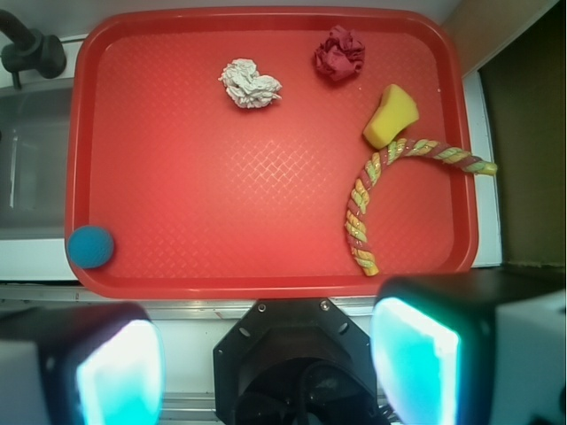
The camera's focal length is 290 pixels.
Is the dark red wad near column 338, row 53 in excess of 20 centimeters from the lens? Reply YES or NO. YES
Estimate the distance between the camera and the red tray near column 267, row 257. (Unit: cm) around 28.7 centimeters
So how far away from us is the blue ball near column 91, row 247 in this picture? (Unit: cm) around 26.4 centimeters
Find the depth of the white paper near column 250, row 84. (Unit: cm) around 28.5 centimeters
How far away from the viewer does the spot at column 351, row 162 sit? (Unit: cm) around 29.7 centimeters
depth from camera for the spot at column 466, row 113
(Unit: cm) around 29.1 centimeters
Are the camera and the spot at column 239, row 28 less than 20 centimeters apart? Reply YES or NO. NO
